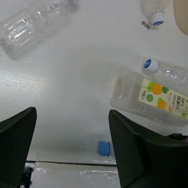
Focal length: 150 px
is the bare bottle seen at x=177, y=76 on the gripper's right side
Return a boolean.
True
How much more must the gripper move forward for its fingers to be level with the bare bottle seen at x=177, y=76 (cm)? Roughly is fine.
~24 cm
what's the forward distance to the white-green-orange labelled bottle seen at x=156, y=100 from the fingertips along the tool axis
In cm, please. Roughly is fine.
~12 cm
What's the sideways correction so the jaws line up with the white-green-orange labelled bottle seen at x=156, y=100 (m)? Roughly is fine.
Right 0.17 m
